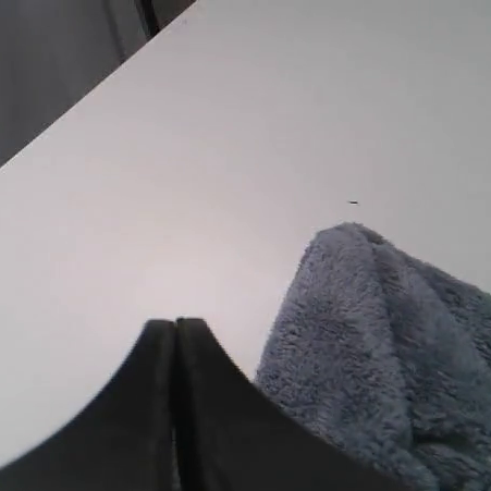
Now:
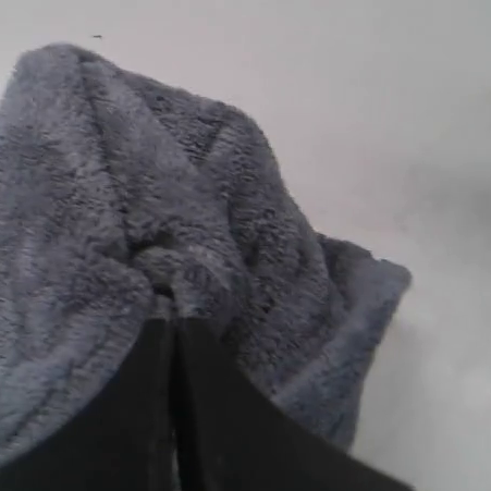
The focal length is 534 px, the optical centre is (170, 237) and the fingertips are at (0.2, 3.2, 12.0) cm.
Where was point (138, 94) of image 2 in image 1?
[428, 284]
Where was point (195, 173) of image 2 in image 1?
out of view
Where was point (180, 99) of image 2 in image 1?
[471, 296]
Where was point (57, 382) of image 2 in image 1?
out of view
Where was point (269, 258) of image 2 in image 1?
out of view
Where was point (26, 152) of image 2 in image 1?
[326, 326]
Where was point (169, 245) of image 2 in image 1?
[460, 448]
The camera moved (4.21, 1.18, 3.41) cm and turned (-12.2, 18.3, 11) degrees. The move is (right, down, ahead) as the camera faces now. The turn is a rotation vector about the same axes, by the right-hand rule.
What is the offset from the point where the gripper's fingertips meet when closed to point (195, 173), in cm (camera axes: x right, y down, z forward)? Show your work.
In image 1: out of view, so can't triangulate
Depth by eye ≈ 18.5 cm
Right of the camera = (x - centre x) * depth / focal length = (195 - 170) * 18.5 / 534 = 0.9 cm
Down from the camera = (y - centre y) * depth / focal length = (173 - 237) * 18.5 / 534 = -2.2 cm
From the fingertips = (right, down, depth) - fingertips = (0.9, -2.2, 18.5) - (0.2, 3.2, 12.0) = (0.7, -5.4, 6.5) cm
Would the fingertips close on that exact spot? no
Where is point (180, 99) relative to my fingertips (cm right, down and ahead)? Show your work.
In image 1: (471, 296)
Lens distortion: small
Corrected for the turn = (471, 296) rotated by (12.2, -18.3, -11) degrees = (271, 144)
Shift in x = 271 - 180 = 91 px
Pixels from centre = 271 - 170 = 101 px
Depth = (focal length * move right - pixels from centre * move ahead) / shift = (534 * 4.21 - 101 * 3.41) / 91 = (2248.14 - 344.41) / 91 = 1903.73 / 91 = 20.9 cm
Right of the camera = (x - centre x) * depth / focal length = (180 - 170) * 20.9 / 534 = 0.4 cm
Down from the camera = (y - centre y) * depth / focal length = (99 - 237) * 20.9 / 534 = -5.4 cm
From the fingertips = (right, down, depth) - fingertips = (0.4, -5.4, 20.9) - (0.2, 3.2, 12.0) = (0.2, -8.6, 8.9) cm
Would the fingertips close on that exact spot? no
